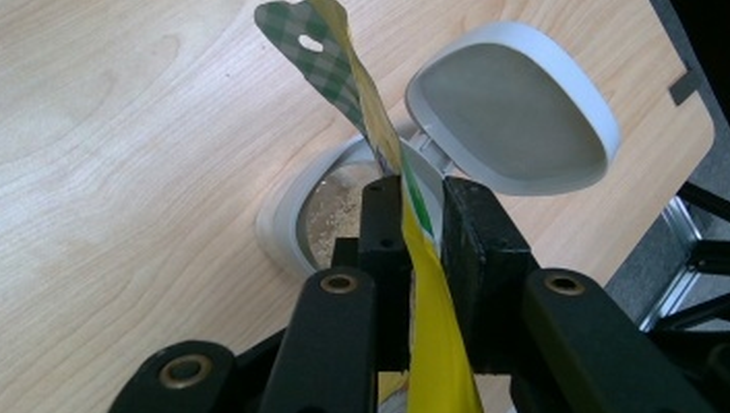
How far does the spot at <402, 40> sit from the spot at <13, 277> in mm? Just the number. 274
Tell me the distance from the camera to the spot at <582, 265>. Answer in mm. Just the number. 375
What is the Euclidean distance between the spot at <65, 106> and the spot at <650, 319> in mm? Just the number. 1557
